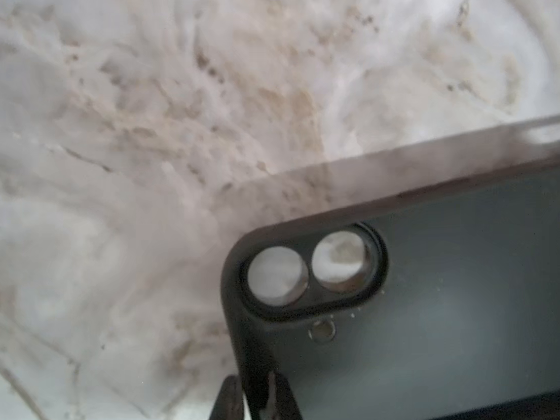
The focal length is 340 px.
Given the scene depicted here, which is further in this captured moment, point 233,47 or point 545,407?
point 545,407

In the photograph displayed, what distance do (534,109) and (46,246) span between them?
0.443ft

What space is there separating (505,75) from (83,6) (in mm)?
108

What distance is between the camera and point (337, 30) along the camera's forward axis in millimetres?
86

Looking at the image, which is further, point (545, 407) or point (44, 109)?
point (545, 407)

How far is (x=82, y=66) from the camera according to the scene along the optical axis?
8.4 cm

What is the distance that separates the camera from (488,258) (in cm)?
9.6

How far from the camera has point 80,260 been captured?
92 millimetres

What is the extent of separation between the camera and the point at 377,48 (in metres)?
0.088

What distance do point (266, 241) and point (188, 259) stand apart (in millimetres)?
22

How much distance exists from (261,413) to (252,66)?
91 mm

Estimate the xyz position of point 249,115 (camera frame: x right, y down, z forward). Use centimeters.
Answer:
(-0.8, -2.3, 8.8)

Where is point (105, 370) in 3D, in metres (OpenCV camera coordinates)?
(-0.052, 0.044, 0.098)

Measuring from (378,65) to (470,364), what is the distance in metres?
0.082

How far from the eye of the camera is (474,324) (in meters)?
0.100

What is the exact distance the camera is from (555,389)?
0.105 metres

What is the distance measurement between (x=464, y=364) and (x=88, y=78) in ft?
0.413

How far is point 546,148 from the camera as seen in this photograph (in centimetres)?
9.5

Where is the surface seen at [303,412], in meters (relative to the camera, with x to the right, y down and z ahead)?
(0.006, 0.055, 0.102)

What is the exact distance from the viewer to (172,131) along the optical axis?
8.8cm

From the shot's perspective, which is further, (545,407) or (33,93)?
(545,407)
